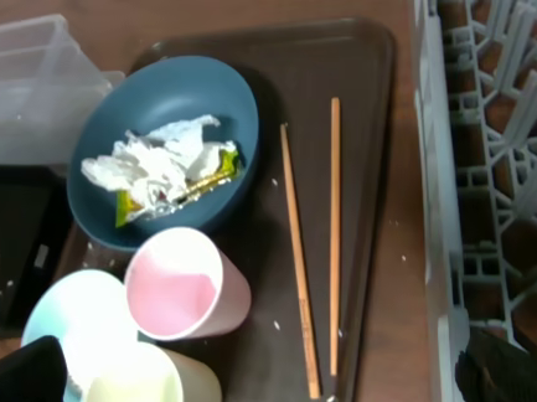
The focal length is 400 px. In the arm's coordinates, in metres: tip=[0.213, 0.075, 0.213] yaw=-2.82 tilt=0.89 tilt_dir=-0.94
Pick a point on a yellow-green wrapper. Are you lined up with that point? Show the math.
Yellow-green wrapper: at (204, 183)
Where the gripper would land if it went straight down: (365, 385)
Offset right in the picture ≈ -0.125 m
Offset up in the picture ≈ 0.172 m
Picture right, in the arm's axes = (cos(yaw), sin(yaw)) = (cos(-2.82), sin(-2.82)) = (-0.949, -0.316)
Picture up, in the arm's axes = (-sin(yaw), cos(yaw)) = (0.316, -0.949)
Move = offset right · picture right + offset up · picture up = -0.125 · (-0.949, -0.316) + 0.172 · (0.316, -0.949) = (0.173, -0.124) m
Target = tip + move = (0.213, 0.075) + (0.173, -0.124) = (0.386, -0.049) m
Length of the move = √(0.173² + (-0.124)²) = 0.213 m
Lined up (within 0.02 m)? 0.213 ≥ 0.02, so no
